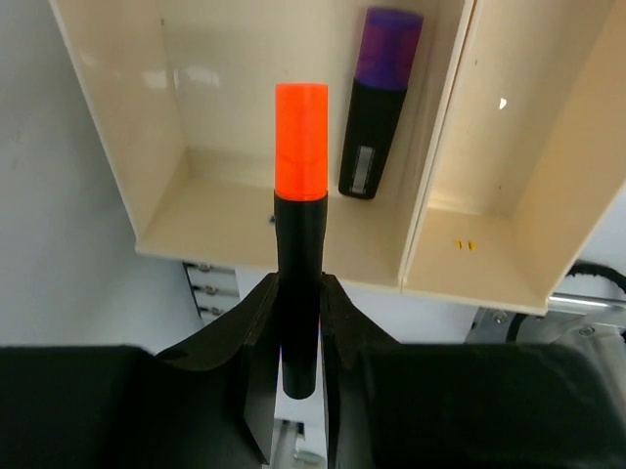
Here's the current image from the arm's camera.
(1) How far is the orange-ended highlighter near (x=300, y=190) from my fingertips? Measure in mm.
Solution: about 52 mm
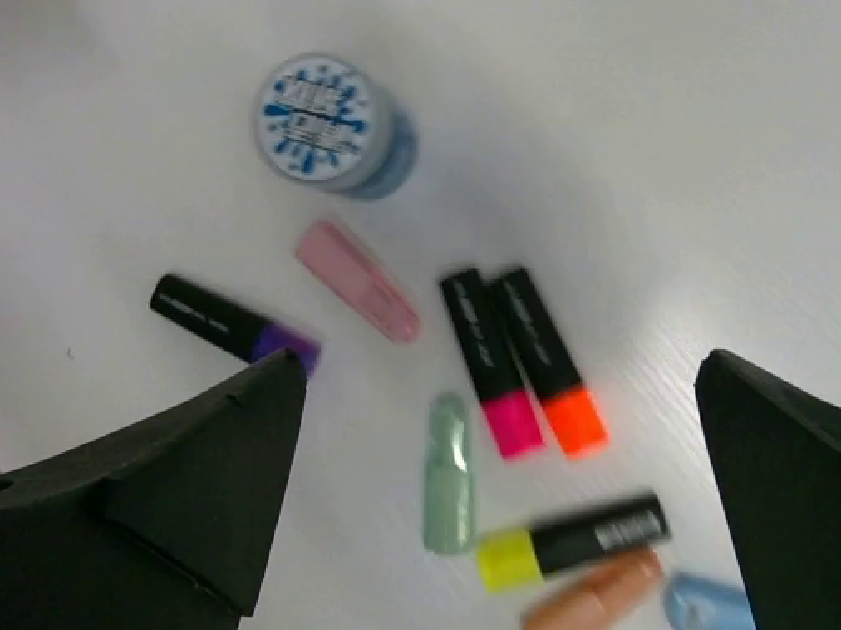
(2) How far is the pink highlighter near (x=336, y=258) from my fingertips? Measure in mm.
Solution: about 235 mm
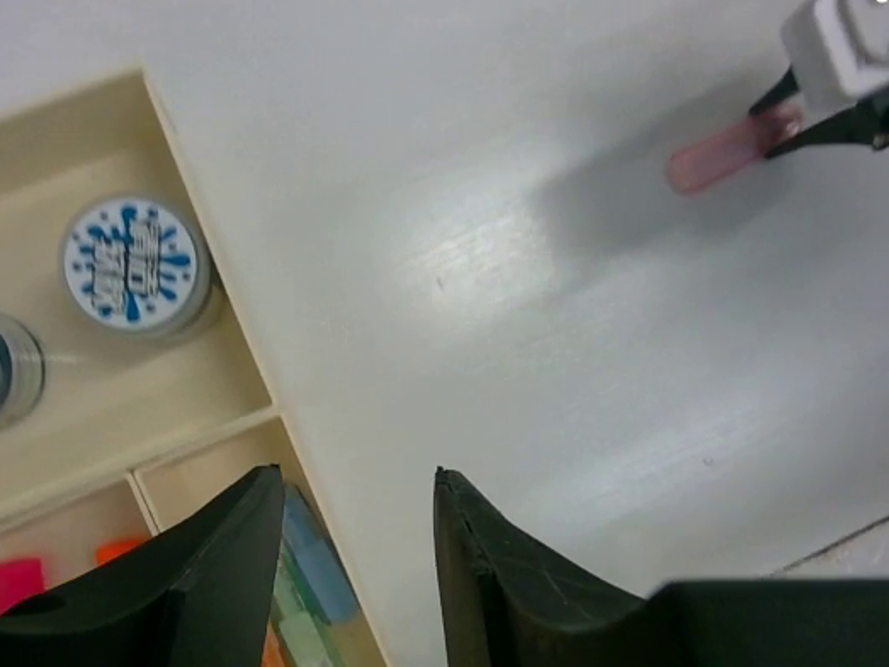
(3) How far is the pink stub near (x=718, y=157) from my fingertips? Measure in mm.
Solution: about 350 mm
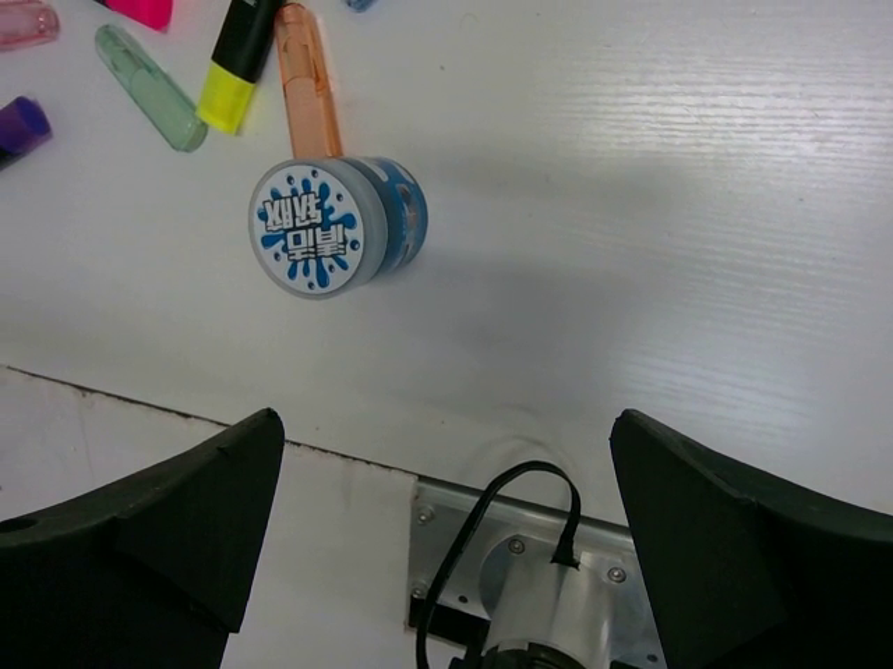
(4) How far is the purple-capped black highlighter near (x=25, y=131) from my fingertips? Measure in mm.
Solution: about 381 mm
